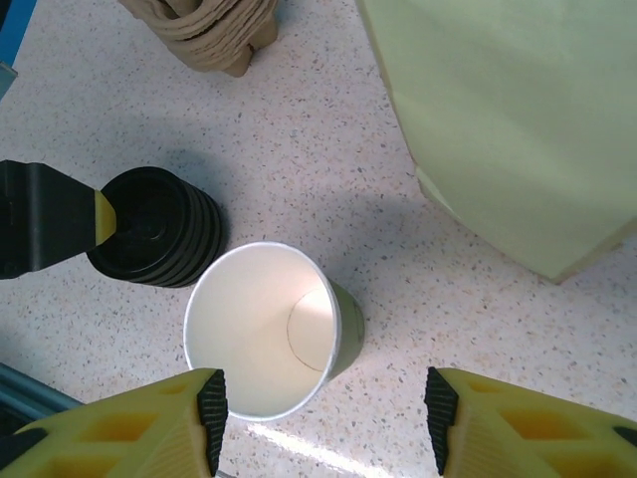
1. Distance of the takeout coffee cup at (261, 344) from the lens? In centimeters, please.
26.8 cm
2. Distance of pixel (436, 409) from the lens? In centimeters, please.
8.7 cm
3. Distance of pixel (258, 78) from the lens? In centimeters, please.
37.0 cm
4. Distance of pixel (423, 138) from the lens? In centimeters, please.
18.2 cm
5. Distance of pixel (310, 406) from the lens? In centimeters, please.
28.6 cm
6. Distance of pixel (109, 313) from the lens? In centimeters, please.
37.3 cm
